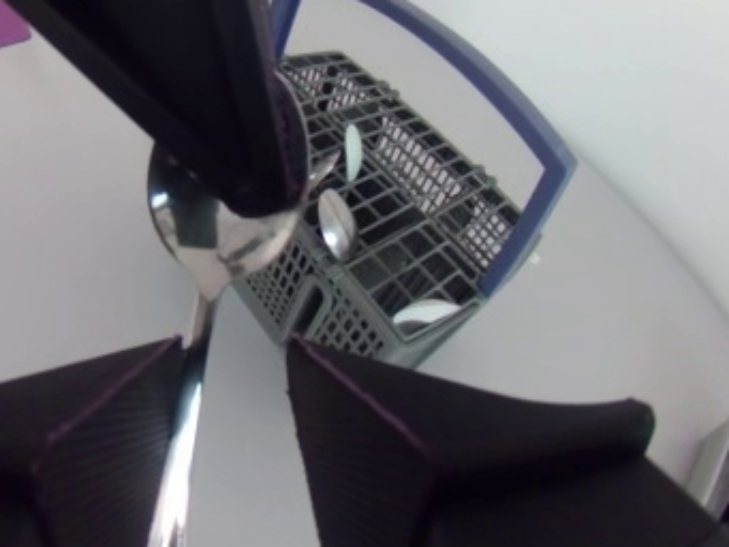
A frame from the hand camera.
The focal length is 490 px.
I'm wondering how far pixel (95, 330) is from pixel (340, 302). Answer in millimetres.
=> ~173 millimetres.
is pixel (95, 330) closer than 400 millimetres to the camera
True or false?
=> True.
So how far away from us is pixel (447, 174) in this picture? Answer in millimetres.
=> ~323 millimetres.
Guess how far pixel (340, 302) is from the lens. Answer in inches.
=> ~10.1 inches.
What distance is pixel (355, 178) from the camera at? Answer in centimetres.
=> ~28.6 centimetres.
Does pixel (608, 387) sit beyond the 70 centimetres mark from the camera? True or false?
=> False.
